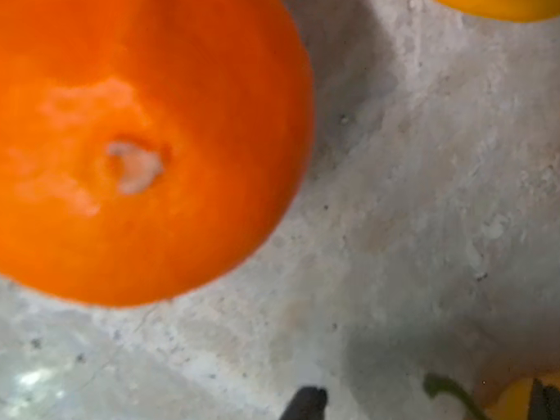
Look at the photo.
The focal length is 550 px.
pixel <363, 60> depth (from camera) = 9 centimetres
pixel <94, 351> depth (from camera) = 12 centimetres
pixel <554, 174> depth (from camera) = 10 centimetres
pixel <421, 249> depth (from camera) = 10 centimetres
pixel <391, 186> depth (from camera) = 10 centimetres
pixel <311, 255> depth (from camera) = 11 centimetres
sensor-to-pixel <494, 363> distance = 12 centimetres
